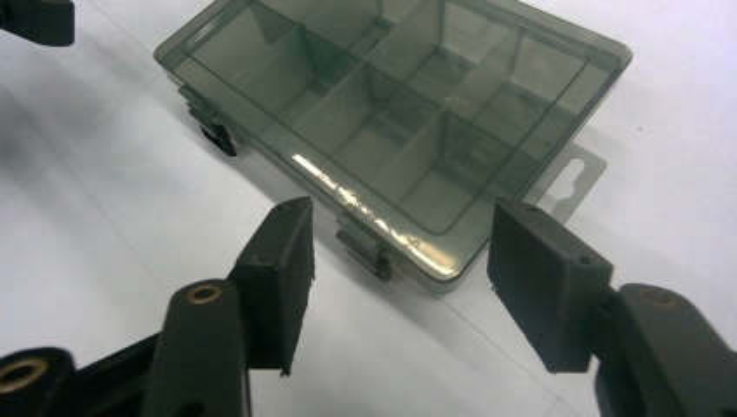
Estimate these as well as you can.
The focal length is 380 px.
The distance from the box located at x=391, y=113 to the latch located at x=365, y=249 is 8.7 centimetres.
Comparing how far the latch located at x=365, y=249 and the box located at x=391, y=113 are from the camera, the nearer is the latch.
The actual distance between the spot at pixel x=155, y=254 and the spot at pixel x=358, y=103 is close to 14.0 centimetres.
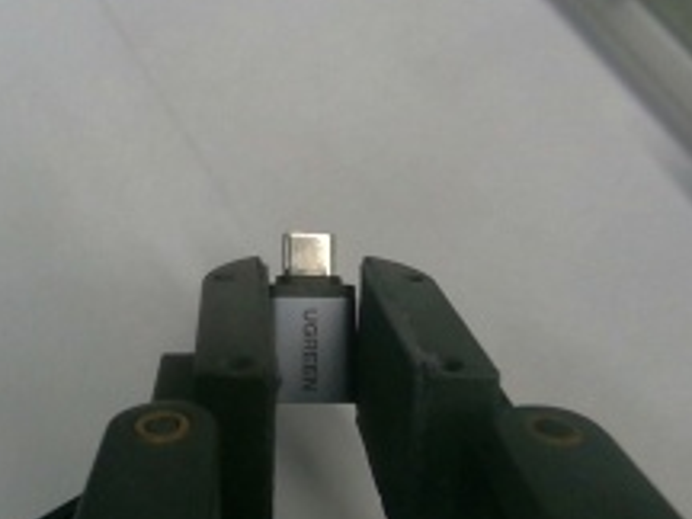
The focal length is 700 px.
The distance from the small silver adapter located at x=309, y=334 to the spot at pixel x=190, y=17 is 10.2 centimetres.
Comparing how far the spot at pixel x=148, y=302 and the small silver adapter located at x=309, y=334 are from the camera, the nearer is the small silver adapter located at x=309, y=334.
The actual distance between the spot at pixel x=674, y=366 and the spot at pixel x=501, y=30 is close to 8.0 centimetres.
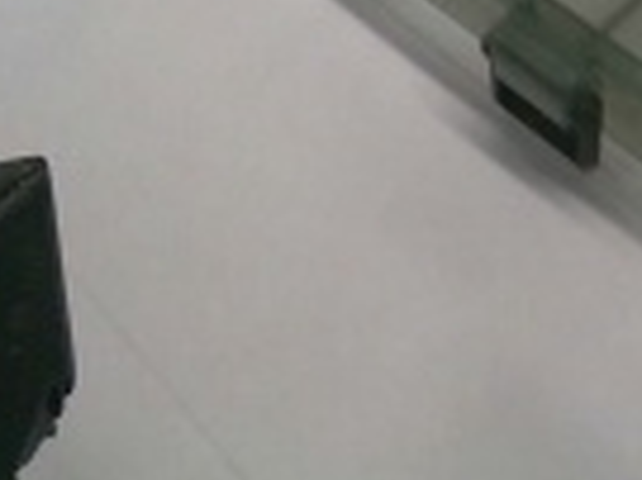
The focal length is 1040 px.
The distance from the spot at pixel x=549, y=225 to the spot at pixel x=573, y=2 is 4.6 centimetres.
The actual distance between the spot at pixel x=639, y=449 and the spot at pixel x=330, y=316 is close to 6.7 centimetres.
